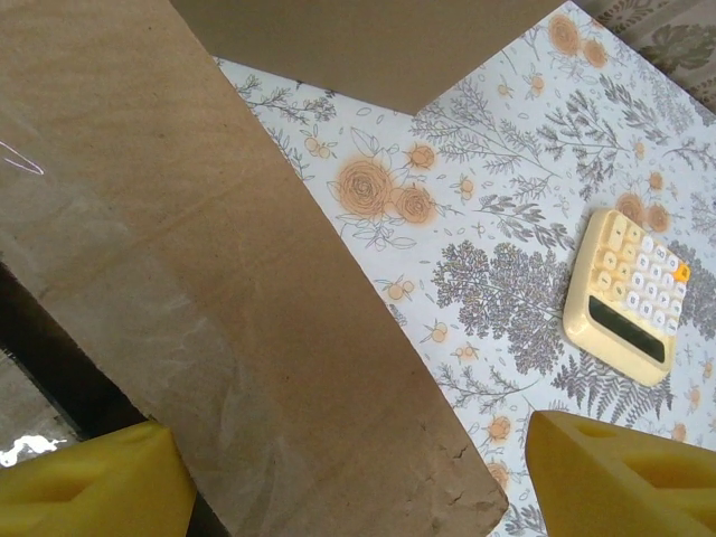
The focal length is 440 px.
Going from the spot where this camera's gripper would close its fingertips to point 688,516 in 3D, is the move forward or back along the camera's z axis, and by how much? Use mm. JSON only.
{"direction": "back", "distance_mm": 36}

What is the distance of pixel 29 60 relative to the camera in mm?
91

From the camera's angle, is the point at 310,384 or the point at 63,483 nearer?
the point at 63,483

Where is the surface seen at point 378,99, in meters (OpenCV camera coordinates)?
(0.013, -0.123, 0.316)

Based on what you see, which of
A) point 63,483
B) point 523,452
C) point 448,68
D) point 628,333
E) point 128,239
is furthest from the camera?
point 628,333

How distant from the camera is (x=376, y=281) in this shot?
31.3 cm

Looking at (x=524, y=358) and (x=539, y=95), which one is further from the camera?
(x=539, y=95)

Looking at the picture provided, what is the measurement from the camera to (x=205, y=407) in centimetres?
9.1

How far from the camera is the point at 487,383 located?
343 mm

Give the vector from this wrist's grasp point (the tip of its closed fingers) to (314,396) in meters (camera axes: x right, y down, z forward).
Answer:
(-0.012, -0.006, 0.008)

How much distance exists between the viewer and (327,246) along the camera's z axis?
11.2 centimetres

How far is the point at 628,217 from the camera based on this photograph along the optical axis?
0.424 m

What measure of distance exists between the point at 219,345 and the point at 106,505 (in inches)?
1.52

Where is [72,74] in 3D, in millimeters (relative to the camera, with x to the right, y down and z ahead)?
(-64, -43, 96)

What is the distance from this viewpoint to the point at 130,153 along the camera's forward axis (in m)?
0.098

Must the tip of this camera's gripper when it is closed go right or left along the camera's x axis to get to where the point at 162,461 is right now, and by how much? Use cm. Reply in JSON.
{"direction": "left", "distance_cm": 3.6}

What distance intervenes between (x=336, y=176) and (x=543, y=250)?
0.638ft

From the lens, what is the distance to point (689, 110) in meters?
0.479

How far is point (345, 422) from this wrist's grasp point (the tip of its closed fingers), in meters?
0.011

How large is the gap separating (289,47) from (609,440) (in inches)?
10.37

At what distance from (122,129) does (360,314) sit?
2.79 inches

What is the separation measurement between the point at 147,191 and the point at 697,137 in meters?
0.584

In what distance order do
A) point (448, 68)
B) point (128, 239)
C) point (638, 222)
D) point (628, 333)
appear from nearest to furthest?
point (128, 239) → point (448, 68) → point (628, 333) → point (638, 222)

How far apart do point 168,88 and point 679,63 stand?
1.802 ft

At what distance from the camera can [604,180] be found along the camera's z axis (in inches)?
16.37

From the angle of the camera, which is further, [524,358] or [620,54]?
[620,54]

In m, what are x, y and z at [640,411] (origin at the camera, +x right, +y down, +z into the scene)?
(0.263, 0.135, 0.407)
